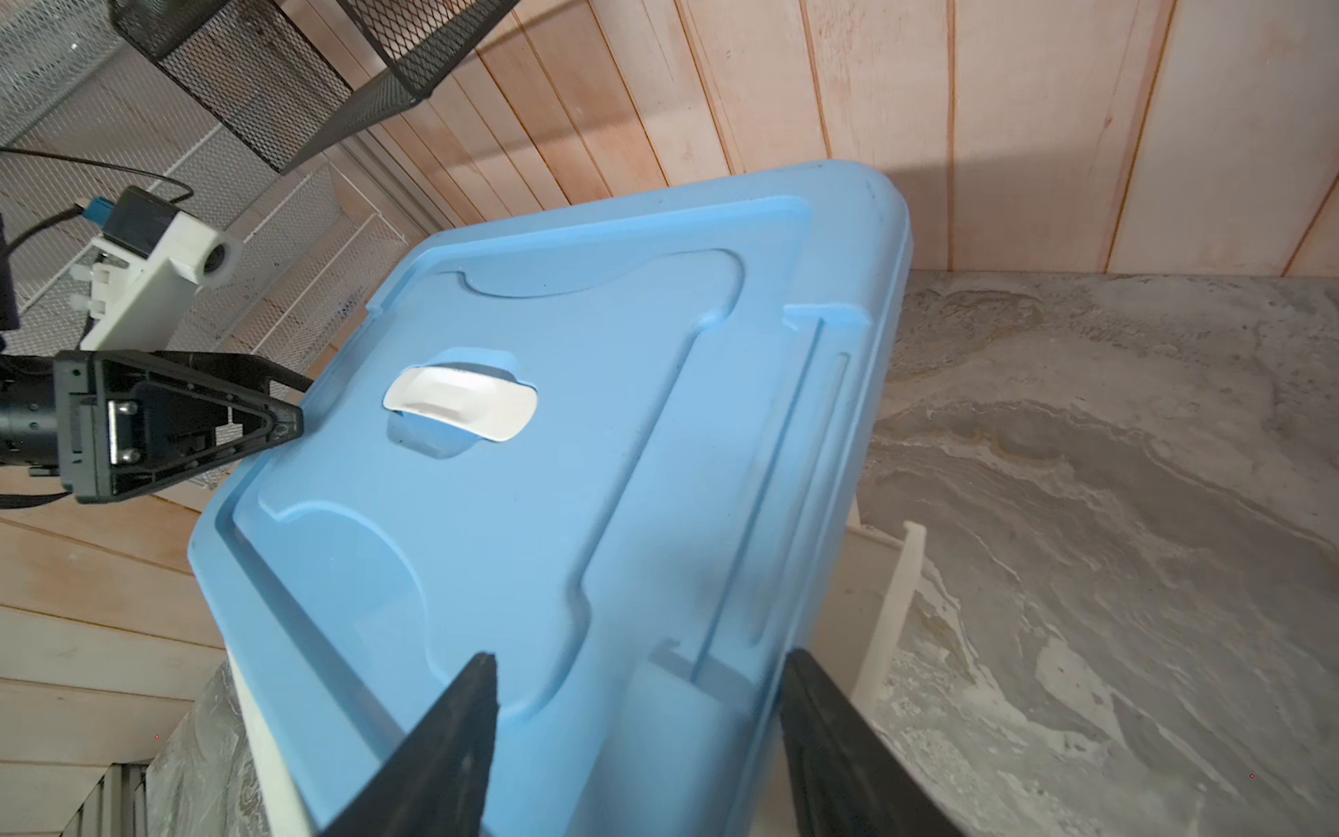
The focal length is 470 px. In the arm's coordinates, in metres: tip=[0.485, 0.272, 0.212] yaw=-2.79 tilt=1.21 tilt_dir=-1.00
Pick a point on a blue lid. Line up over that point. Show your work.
Blue lid: pixel (616, 547)
Where the gripper would land: (654, 686)
Offset right in the image ≈ -0.013 m
Offset up in the image ≈ 0.034 m
Image right, in the arm's axes = (cos(yaw), sin(yaw)) = (cos(-2.79), sin(-2.79)) = (-0.939, -0.344)
Image up, in the arm's axes = (-sin(yaw), cos(yaw)) = (0.344, -0.939)
Move = offset right * image right + offset up * image up = -0.013 * (-0.939, -0.344) + 0.034 * (0.344, -0.939) = (0.024, -0.027) m
Target = tip + move = (0.485, 0.272) + (0.024, -0.027) = (0.509, 0.245) m
Length of the move = sqrt(0.024^2 + (-0.027)^2) = 0.036 m
Already lined up (within 0.02 m)? 0.036 >= 0.02, so no
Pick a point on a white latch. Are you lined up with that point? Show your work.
White latch: pixel (476, 402)
Where the gripper would land: (654, 686)
Offset right in the image ≈ -0.084 m
Offset up in the image ≈ 0.111 m
Image right, in the arm's axes = (cos(yaw), sin(yaw)) = (cos(-2.79), sin(-2.79)) = (-0.939, -0.344)
Image up, in the arm's axes = (-sin(yaw), cos(yaw)) = (0.344, -0.939)
Move = offset right * image right + offset up * image up = -0.084 * (-0.939, -0.344) + 0.111 * (0.344, -0.939) = (0.117, -0.075) m
Target = tip + move = (0.485, 0.272) + (0.117, -0.075) = (0.602, 0.197) m
Length of the move = sqrt(0.117^2 + (-0.075)^2) = 0.139 m
Lined up (within 0.02 m)? 0.139 >= 0.02, so no
